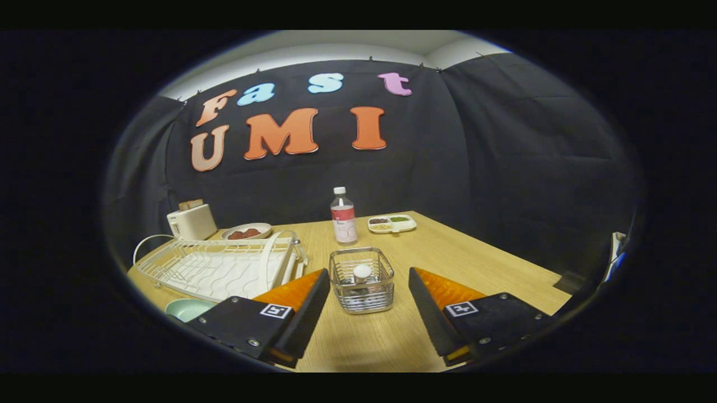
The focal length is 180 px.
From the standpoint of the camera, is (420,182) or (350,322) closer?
(350,322)

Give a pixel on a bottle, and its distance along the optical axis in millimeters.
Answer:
[343, 216], 468 millimeters

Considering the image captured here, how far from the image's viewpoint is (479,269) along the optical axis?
0.294m

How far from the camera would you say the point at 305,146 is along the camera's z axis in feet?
2.285

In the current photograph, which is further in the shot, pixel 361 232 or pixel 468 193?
pixel 468 193

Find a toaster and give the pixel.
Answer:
(191, 222)

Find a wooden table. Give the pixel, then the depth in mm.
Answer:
(448, 252), 390 mm

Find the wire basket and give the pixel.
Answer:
(362, 281)

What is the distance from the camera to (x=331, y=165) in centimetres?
73.5

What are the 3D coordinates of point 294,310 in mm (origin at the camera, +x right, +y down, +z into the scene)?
(-38, 65, 83)

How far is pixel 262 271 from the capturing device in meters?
0.176

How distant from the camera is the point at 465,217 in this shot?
0.886 metres

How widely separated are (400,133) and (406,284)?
0.721 meters

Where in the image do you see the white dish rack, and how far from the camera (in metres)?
(220,267), 0.335 metres

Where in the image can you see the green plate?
[186,308]

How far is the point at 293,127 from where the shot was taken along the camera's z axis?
0.667 meters

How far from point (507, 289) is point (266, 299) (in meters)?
0.347

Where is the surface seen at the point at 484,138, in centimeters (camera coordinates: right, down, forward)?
(59.3, -39.3, 68.5)

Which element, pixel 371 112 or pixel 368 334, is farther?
pixel 371 112

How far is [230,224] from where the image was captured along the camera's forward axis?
708 mm

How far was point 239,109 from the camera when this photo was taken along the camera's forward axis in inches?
23.37

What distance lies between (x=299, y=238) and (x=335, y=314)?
0.372 m

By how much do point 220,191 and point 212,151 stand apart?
236 mm
